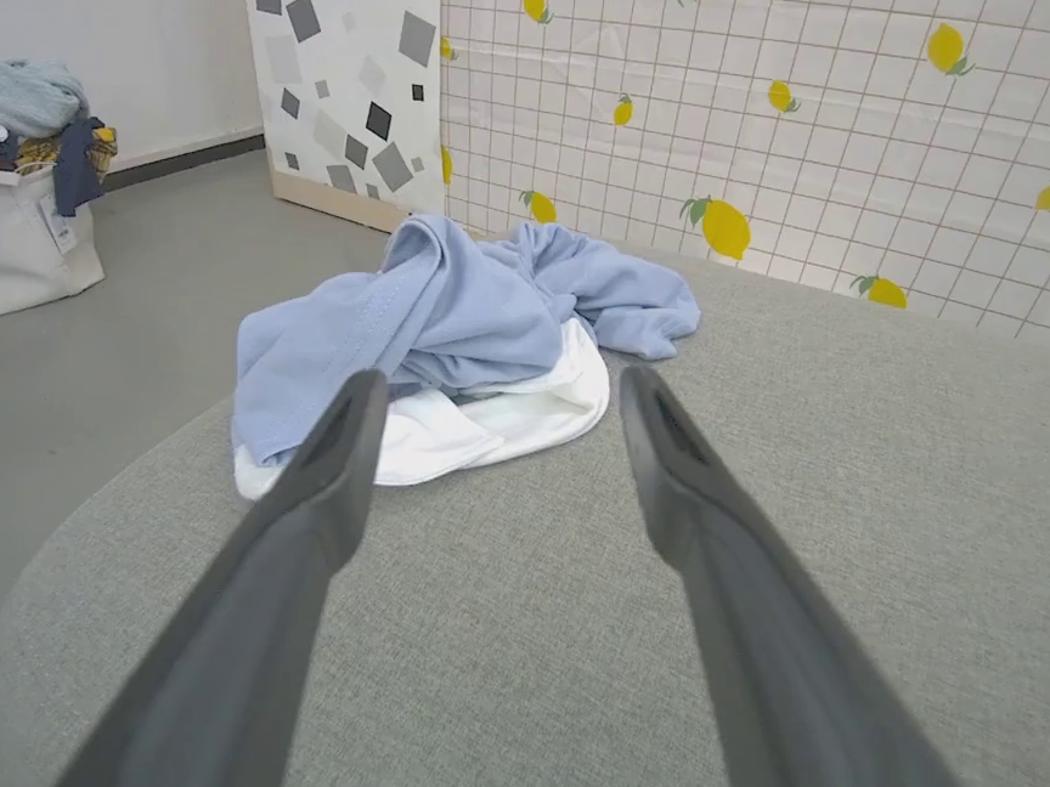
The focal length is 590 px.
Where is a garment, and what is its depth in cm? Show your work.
Location: (447, 320)
Edges: (422, 216), (469, 388)
Apparent size = √((469 − 422)² + (388 − 216)²) = 178 px
Real size ≈ 9.1 cm
Distance = focal length × real size ÷ apparent size = 590 × 9.1 ÷ 178 = 30.2 cm
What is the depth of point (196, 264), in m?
1.327
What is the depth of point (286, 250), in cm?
136.3
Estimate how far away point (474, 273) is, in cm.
29.5
